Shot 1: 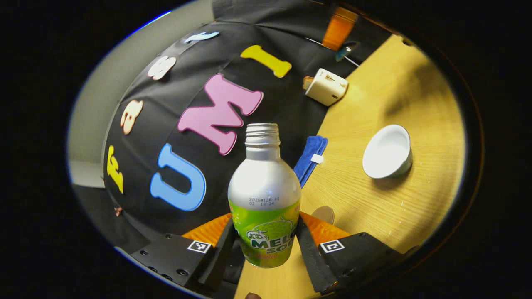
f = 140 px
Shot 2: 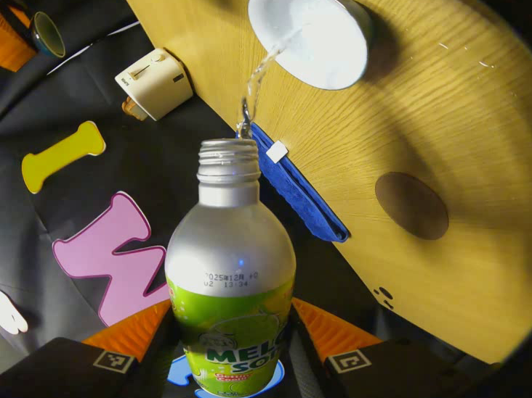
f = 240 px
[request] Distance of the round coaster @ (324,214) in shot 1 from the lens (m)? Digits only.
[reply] 0.239
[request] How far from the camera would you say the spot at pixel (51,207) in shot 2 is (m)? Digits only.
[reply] 0.462
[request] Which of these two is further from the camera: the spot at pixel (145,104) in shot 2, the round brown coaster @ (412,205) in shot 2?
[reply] spot at pixel (145,104) in shot 2
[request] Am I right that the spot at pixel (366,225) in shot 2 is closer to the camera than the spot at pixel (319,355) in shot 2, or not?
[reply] No.
